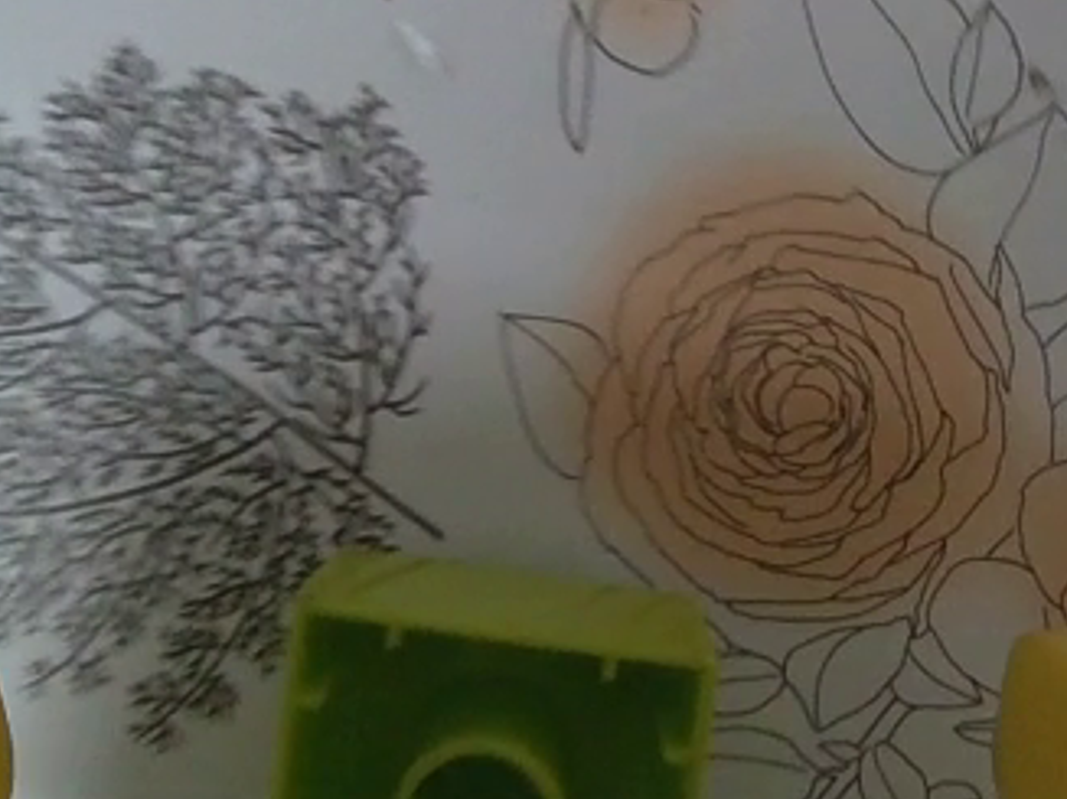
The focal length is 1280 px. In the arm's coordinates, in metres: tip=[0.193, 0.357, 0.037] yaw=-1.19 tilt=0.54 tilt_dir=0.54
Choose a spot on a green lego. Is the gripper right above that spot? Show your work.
Green lego: pixel (481, 741)
Where the gripper would land: (509, 690)
Gap right in the picture: about -0.002 m
Gap up in the picture: about -0.003 m
Picture right, in the arm's axes = (cos(yaw), sin(yaw)) = (cos(-1.19), sin(-1.19)) = (0.372, -0.928)
Picture up, in the arm's axes = (-sin(yaw), cos(yaw)) = (0.928, 0.372)
Move = gap right * picture right + gap up * picture up = -0.002 * (0.372, -0.928) + (-0.003) * (0.928, 0.372) = (-0.004, 0.001) m
New position = tip + move = (0.193, 0.357) + (-0.004, 0.001) = (0.189, 0.358) m
Distance to move = sqrt((-0.004)^2 + 0.001^2) = 0.004 m
Lined up (within 0.02 m)? 0.004 < 0.02, so yes
